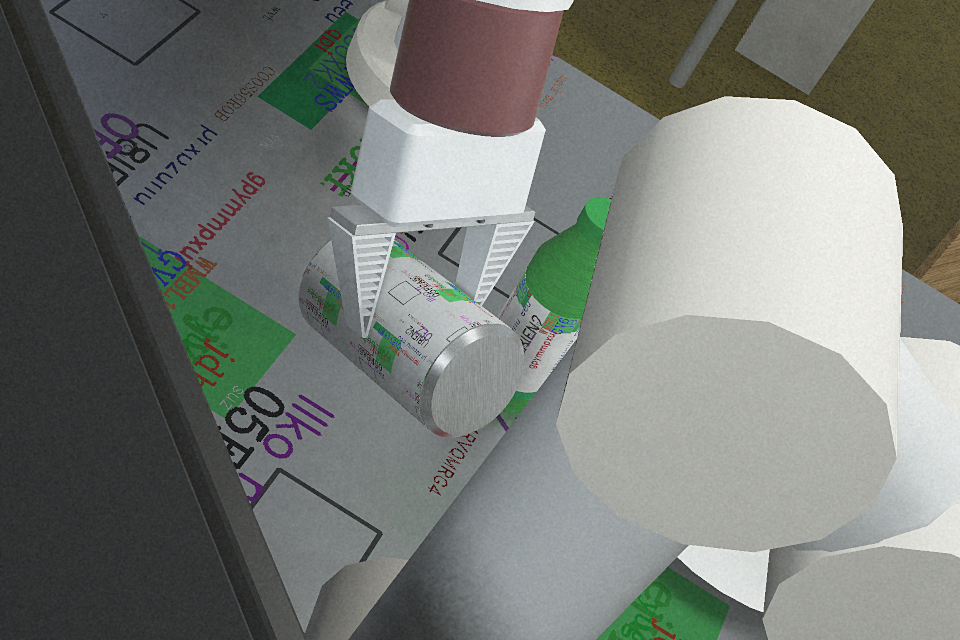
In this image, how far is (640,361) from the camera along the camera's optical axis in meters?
0.456

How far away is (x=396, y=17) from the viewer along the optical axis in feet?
4.017

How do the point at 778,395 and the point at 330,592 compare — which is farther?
the point at 330,592

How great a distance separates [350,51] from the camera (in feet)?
3.967

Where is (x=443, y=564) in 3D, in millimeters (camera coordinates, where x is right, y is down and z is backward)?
(-14, 93, -598)

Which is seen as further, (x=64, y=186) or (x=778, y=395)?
(x=778, y=395)

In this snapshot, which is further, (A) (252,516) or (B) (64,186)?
(B) (64,186)

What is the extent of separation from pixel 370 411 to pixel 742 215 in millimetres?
559

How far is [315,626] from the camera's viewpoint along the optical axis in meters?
0.720

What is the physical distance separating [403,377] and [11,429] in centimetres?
31.9

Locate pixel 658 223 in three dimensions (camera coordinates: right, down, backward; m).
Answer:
(0.055, -0.030, -0.483)

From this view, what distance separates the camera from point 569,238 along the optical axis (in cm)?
96.0

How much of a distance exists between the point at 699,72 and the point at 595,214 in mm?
1734

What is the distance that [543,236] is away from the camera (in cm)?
117.7

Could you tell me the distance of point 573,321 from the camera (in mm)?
982

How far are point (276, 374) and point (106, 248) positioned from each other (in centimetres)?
59.6

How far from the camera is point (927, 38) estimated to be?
2.989 meters

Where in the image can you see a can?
(421, 342)
